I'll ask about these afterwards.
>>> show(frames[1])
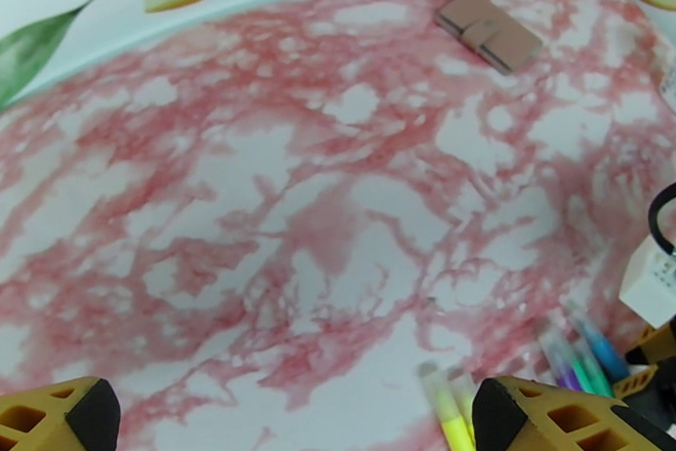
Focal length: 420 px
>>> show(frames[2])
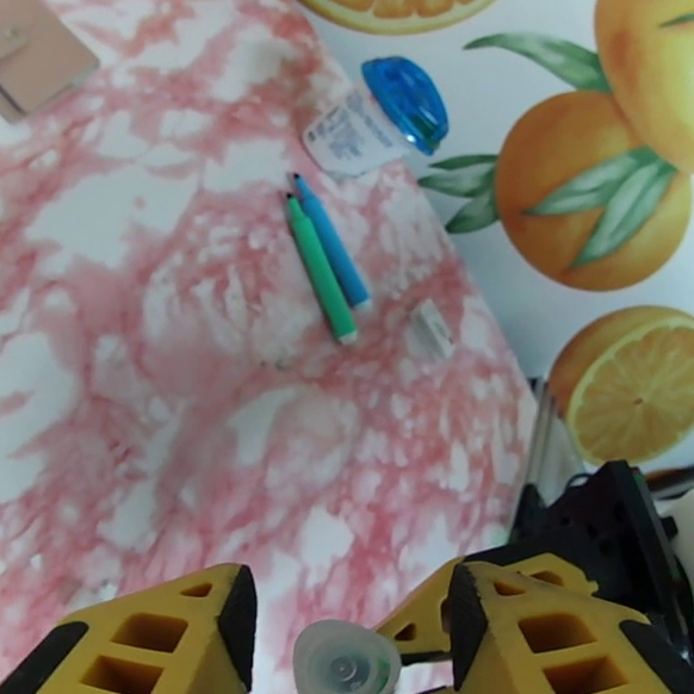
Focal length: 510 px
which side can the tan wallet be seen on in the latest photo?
left
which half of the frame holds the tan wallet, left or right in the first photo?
right
